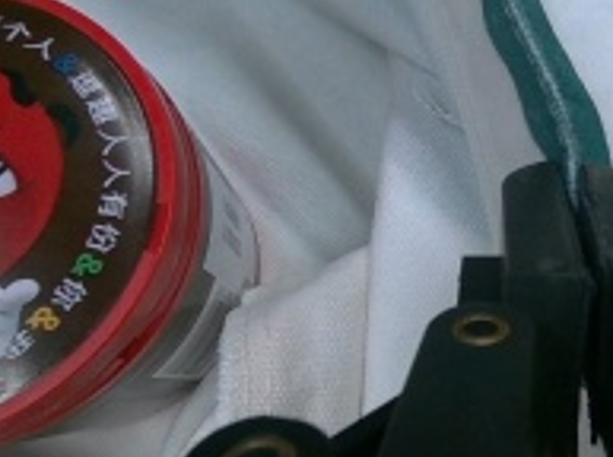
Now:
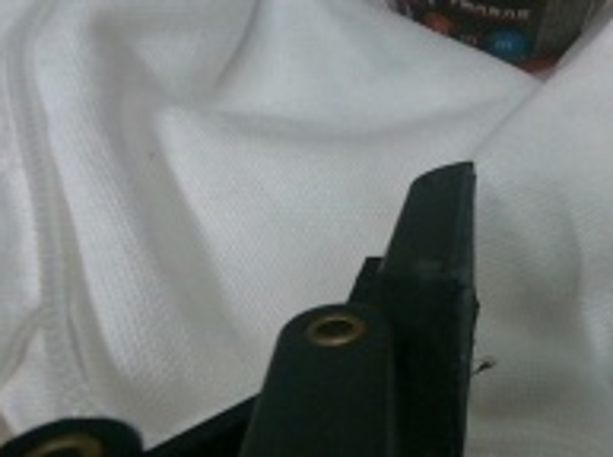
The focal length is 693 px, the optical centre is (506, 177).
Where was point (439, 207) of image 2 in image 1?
on the gripper
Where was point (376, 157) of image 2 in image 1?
out of view
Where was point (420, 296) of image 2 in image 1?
on the gripper
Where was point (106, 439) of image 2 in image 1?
on the gripper
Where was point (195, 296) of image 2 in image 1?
out of view
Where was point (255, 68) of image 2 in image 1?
out of view
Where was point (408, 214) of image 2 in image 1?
on the gripper
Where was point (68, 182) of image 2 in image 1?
out of view
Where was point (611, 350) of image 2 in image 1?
out of view
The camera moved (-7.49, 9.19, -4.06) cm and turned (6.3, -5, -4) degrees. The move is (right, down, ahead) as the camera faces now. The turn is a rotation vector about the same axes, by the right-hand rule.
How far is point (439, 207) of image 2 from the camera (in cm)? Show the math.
Match in image 1: it moves with the camera, so can't triangulate
Depth by eye ≈ 8.4 cm
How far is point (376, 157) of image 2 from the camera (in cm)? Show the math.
Match in image 1: out of view, so can't triangulate
Depth by eye ≈ 12.6 cm
